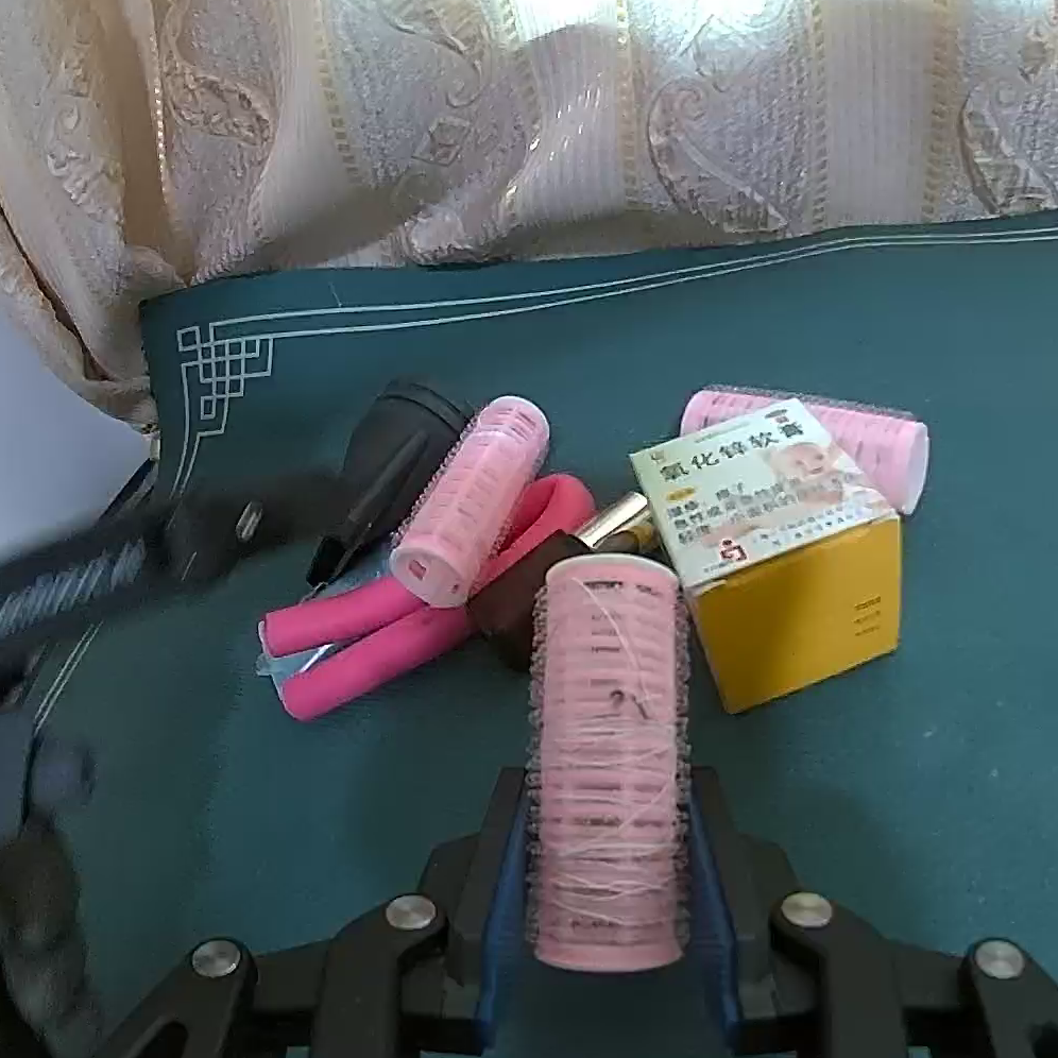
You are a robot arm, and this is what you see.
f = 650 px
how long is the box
6 centimeters
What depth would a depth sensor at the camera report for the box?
12 centimeters
